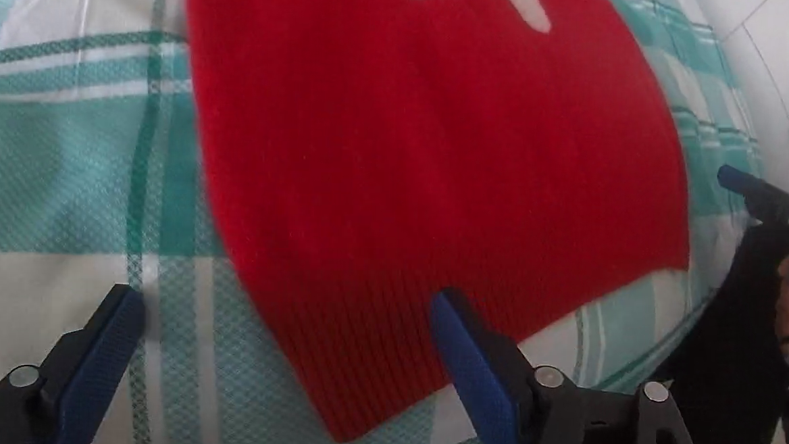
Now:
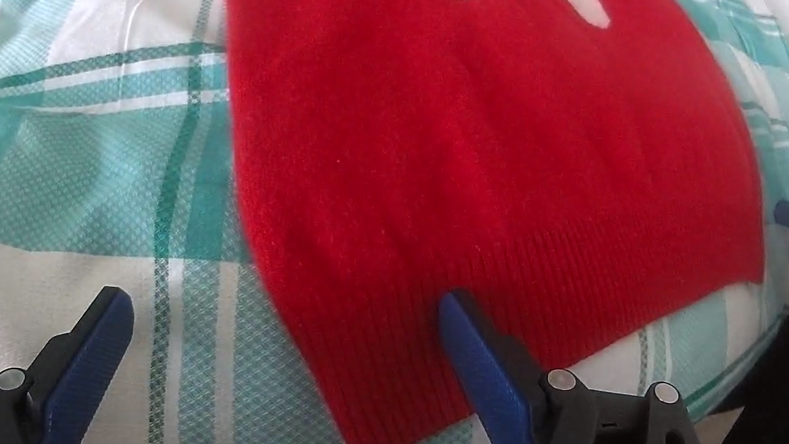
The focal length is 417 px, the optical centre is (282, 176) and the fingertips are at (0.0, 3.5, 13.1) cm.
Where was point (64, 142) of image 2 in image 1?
[22, 134]
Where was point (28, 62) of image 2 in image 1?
out of view
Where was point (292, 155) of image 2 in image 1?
[260, 150]
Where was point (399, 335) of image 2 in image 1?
[366, 320]
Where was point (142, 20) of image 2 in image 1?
[98, 5]
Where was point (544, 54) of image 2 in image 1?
[492, 57]
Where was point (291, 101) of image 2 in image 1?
[256, 95]
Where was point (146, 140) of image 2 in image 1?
[108, 132]
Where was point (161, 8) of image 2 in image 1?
out of view
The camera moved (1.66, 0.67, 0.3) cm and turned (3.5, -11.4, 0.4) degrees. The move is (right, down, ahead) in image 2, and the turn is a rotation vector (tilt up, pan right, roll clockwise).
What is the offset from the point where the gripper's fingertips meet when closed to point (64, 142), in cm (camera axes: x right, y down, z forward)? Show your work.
Match in image 1: (22, 134)
Lens distortion: too large to triangulate
Depth ≈ 14.0 cm
Right of the camera ≈ -8.1 cm
Down from the camera ≈ -1.3 cm
Offset = (right, down, depth) − fingertips = (-8.1, -1.3, 14.0) − (0.0, 3.5, 13.1) = (-8.1, -4.8, 0.9) cm
Is that point where the fingertips would close? no
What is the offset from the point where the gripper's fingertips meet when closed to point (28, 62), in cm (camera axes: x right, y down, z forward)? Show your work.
Match in image 1: out of view, so can't triangulate
Depth ≈ 17.6 cm
Right of the camera ≈ -12.8 cm
Down from the camera ≈ -5.7 cm
Offset = (right, down, depth) − fingertips = (-12.8, -5.7, 17.6) − (0.0, 3.5, 13.1) = (-12.8, -9.2, 4.5) cm
Is that point where the fingertips would close? no
